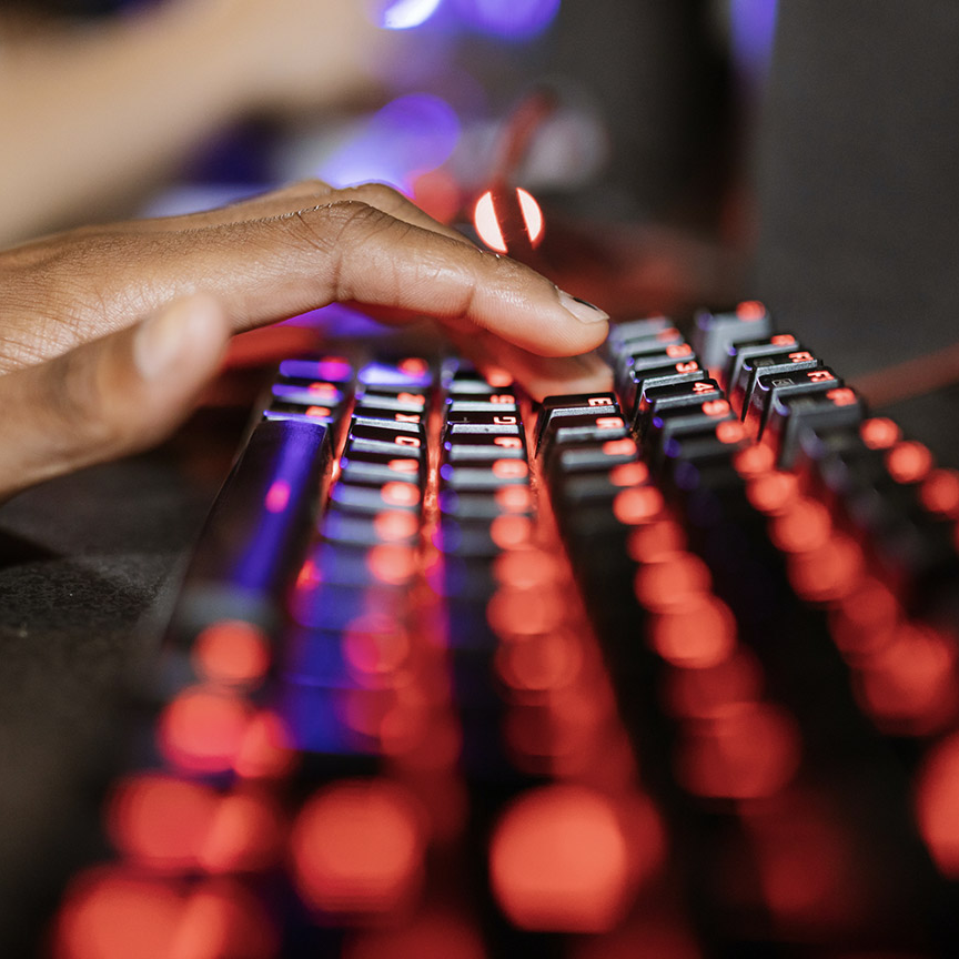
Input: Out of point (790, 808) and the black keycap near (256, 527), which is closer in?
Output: Point (790, 808) sits closer.
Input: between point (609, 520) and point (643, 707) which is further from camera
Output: Point (609, 520).
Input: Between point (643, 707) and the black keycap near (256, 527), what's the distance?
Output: Best guess: 2.9 inches.
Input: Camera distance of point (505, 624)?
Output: Depth: 7.0 inches.
